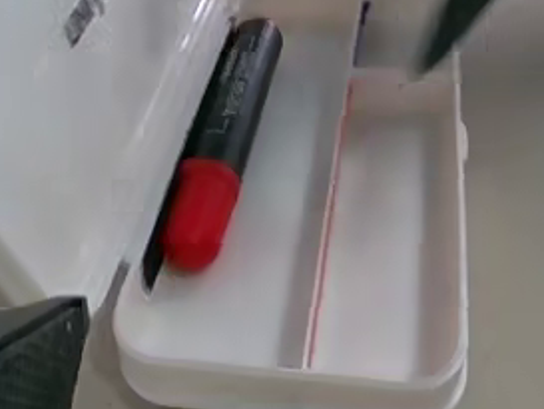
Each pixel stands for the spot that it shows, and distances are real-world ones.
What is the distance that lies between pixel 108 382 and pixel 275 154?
0.341 ft

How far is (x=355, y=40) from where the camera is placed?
311 mm

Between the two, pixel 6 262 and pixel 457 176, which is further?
pixel 457 176

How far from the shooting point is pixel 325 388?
0.584ft

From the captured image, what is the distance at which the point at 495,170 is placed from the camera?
26.8 cm

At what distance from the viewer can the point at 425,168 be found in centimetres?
26.9

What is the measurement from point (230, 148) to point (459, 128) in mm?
76

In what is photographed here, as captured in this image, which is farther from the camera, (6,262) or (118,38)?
(118,38)

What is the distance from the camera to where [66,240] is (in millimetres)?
197

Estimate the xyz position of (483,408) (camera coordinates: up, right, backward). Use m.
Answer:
(-0.052, 0.054, -0.197)

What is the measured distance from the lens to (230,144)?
25.3 centimetres

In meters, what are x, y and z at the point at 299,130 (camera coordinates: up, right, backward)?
(0.026, 0.010, -0.287)

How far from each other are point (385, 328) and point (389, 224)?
0.141 ft

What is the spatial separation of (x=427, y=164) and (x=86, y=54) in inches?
4.62

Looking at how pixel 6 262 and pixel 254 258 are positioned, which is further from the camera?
pixel 254 258

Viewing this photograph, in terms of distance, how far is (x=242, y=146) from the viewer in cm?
25.7

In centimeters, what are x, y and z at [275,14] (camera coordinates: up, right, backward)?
(7.7, 0.2, -33.0)

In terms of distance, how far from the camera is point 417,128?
0.285 m

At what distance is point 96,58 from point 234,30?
0.298ft

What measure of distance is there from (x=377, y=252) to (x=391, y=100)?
0.072 metres

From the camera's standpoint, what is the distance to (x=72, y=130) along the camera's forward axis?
0.691 ft
